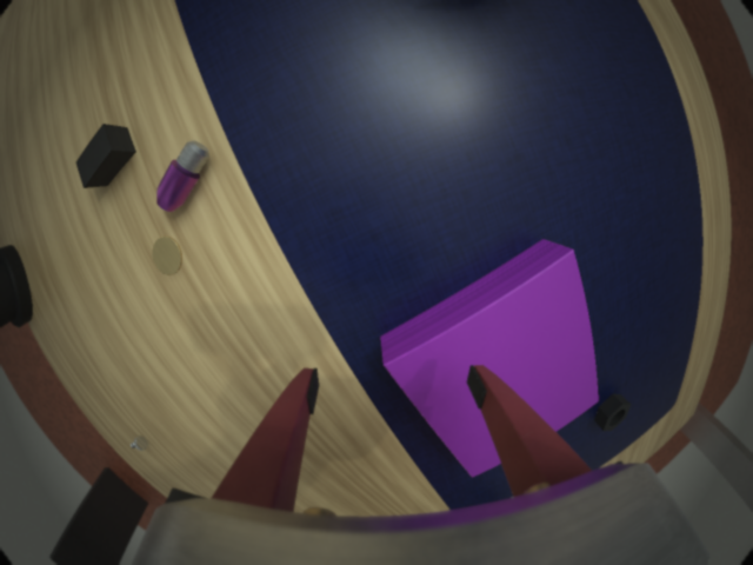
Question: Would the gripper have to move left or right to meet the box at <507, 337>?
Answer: Right.

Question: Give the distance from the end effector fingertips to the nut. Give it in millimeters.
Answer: 233 mm.

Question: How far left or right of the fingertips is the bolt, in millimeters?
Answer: Left by 231 mm.

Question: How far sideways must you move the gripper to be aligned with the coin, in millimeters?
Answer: Left by 125 mm.

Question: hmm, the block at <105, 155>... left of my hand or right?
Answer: Left.

